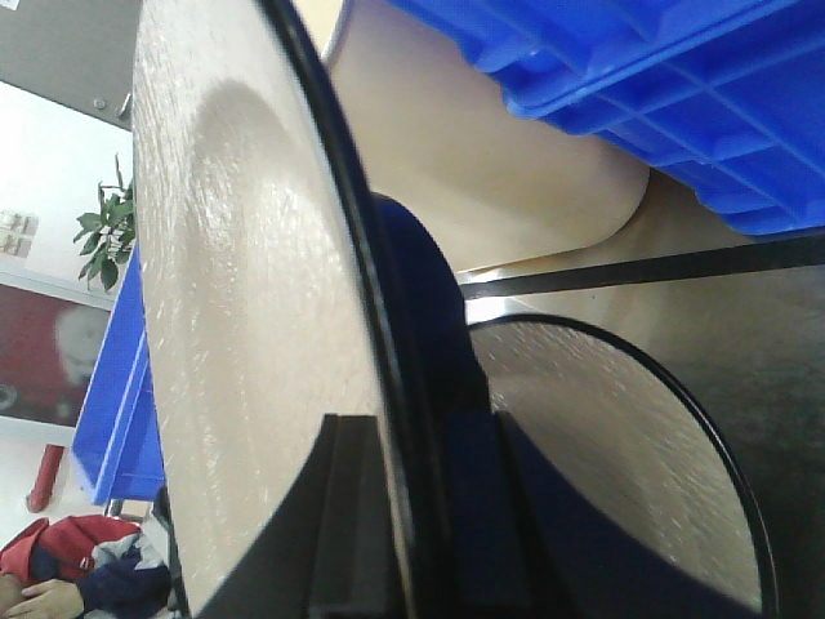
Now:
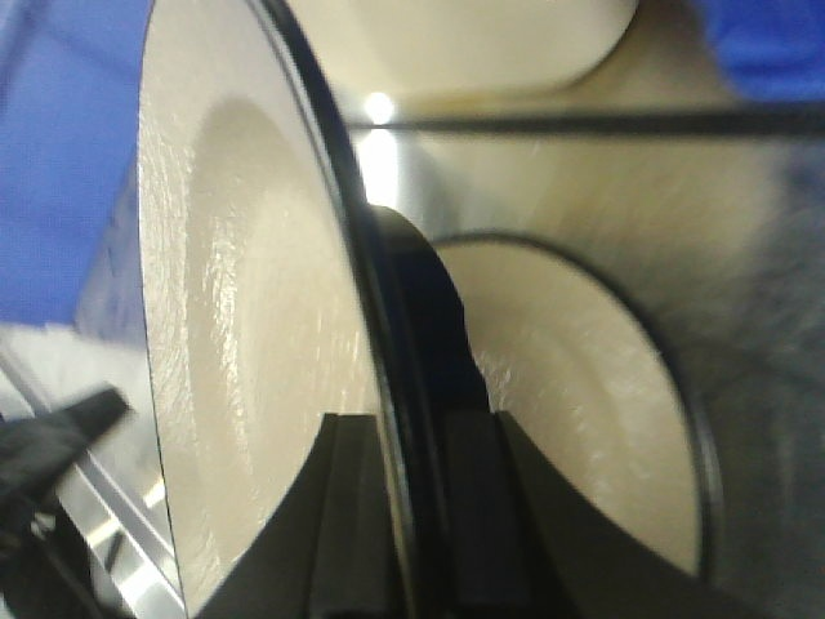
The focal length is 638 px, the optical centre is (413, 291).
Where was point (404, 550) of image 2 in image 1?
moved
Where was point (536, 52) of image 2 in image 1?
[571, 227]
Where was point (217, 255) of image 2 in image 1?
hidden
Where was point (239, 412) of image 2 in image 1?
hidden
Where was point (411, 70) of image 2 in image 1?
[479, 252]
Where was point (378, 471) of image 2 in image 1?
on the gripper
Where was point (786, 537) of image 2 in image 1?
out of view
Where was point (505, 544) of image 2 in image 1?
on the gripper
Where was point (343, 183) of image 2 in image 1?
moved
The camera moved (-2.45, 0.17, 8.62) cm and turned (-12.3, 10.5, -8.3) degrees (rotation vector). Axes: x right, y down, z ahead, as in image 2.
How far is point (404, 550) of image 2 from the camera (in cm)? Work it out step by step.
In image 1: it moved, so can't triangulate
Depth by eye ≈ 8.5 cm
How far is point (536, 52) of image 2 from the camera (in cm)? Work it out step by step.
In image 1: (571, 227)
Lens distortion: small
Without the rotation = (571, 227) rotated by (12.3, -10.5, 8.3) degrees = (473, 103)
Parallax in x = 473 − 536 = -63 px
Pixels from centre = 473 − 413 = 60 px
Depth = (focal length × move right − pixels from centre × move ahead) ÷ parallax = (638 × (-2.45) − 60 × 8.62) ÷ (-63) = (-1563.1 − 517.2) ÷ (-63) = -2080.3 ÷ (-63) = 33.0 cm
